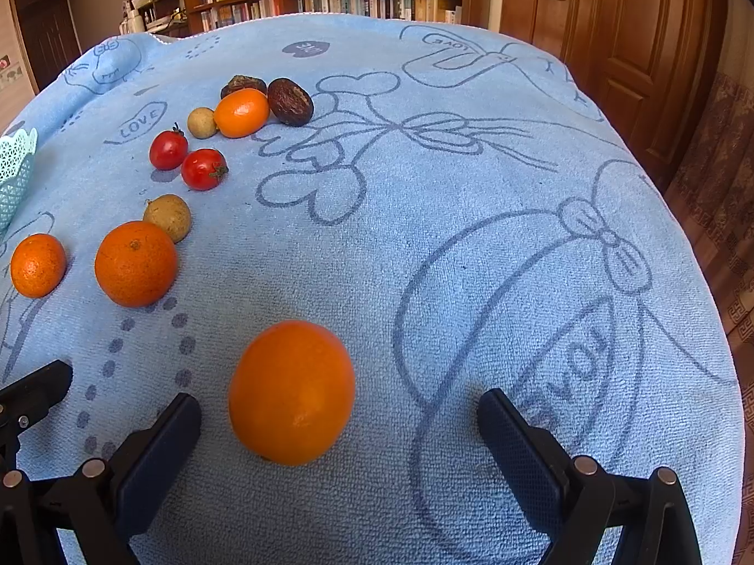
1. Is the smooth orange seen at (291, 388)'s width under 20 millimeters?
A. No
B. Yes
A
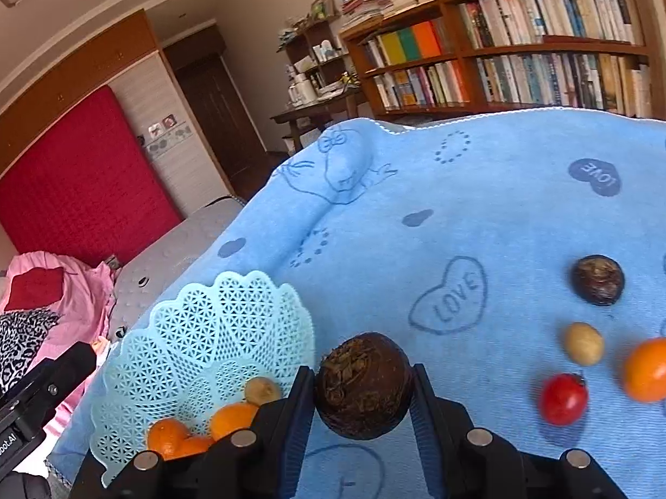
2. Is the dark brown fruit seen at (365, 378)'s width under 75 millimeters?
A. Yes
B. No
A
